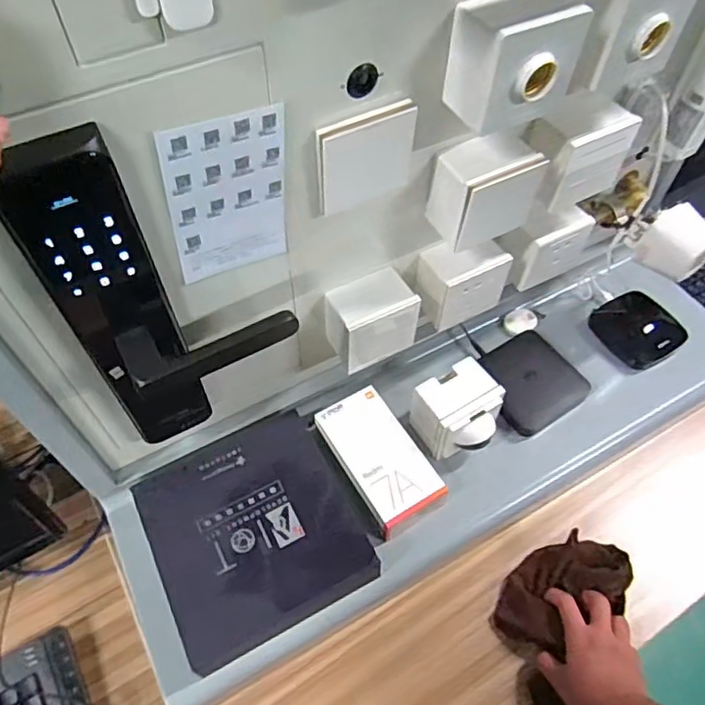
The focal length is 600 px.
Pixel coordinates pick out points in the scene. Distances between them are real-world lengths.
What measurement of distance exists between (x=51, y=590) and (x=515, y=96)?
2.296ft

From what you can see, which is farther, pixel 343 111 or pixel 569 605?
pixel 569 605

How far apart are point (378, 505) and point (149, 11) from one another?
0.499m

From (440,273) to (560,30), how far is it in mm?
276

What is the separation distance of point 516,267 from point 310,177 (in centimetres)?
33.0

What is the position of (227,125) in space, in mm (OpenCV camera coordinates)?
(-89, -162, 416)

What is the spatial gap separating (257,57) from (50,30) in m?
0.127

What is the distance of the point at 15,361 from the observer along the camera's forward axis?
48.3 centimetres

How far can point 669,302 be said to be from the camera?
84.5 cm

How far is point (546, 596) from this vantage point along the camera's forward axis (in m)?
0.677

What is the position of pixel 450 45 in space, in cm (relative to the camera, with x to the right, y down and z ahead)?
(7.8, -24.4, 46.3)

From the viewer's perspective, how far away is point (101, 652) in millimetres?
667

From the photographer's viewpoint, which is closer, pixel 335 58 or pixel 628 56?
pixel 335 58

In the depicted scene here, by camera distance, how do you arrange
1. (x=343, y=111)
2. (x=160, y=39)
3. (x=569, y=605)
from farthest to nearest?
(x=569, y=605), (x=343, y=111), (x=160, y=39)

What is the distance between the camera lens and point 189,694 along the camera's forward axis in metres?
0.604

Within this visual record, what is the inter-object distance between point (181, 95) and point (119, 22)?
0.194 feet

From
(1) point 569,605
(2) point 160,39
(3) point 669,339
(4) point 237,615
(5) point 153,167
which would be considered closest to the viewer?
(2) point 160,39

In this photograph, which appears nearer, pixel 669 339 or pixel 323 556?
pixel 323 556

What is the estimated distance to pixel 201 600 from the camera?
0.595 meters

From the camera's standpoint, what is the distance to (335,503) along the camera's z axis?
2.123 feet

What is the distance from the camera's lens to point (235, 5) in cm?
35.4

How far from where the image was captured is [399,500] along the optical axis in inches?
25.56

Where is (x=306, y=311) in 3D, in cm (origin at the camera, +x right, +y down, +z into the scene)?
(-5.4, -4.8, 69.5)
